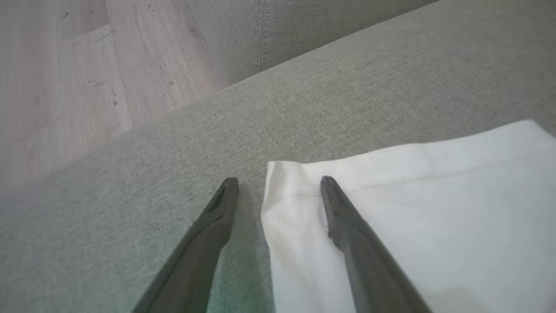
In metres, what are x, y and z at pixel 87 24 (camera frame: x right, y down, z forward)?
(-0.633, -0.474, 0.666)

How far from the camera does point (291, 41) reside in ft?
0.81

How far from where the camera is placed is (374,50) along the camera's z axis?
0.643 feet

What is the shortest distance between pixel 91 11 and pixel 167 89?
48.2cm

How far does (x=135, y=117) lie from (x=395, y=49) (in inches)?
23.73

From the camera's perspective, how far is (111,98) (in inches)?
22.47

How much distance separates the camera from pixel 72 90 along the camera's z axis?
58.3 centimetres

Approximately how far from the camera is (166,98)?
0.57 meters

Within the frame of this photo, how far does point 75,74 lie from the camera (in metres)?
0.60

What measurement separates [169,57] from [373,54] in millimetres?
621

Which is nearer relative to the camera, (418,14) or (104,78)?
(418,14)

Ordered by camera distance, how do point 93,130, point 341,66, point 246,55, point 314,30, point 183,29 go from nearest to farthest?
point 341,66 → point 314,30 → point 246,55 → point 93,130 → point 183,29

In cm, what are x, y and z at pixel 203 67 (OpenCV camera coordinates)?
(-21.0, -28.3, 59.9)

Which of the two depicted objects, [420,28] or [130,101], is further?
[130,101]

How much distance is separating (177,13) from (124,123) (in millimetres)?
411

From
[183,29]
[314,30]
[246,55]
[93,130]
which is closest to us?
[314,30]

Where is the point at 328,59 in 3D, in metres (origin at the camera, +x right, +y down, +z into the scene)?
(0.047, -0.100, 0.196)

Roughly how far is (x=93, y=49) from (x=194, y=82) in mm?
369

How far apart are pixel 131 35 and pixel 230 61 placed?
0.57m

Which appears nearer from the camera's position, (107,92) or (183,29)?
(107,92)

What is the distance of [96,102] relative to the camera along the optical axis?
1.863 ft

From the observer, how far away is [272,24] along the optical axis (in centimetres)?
23.4

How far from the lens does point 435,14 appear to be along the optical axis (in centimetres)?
19.3
